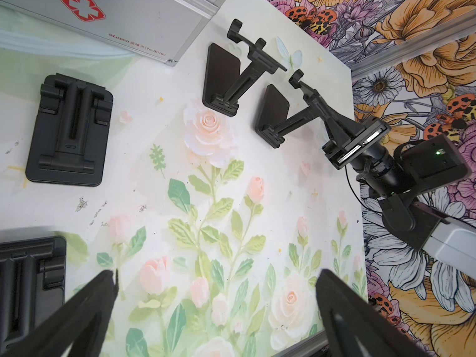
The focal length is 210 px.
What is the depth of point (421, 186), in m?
0.335
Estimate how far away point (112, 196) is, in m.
0.267
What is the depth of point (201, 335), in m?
0.310
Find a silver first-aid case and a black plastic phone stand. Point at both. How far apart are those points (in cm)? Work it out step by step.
Silver first-aid case: at (150, 18), depth ~ 24.4 cm
Black plastic phone stand: at (67, 149), depth ~ 22.2 cm
Offset in the image plane ~ 16.6 cm
Depth offset = 24.4 - 22.2 = 2.2 cm
Total distance = sqrt(offset in the image plane**2 + depth offset**2) = sqrt(16.6**2 + 2.2**2) = 16.7 cm
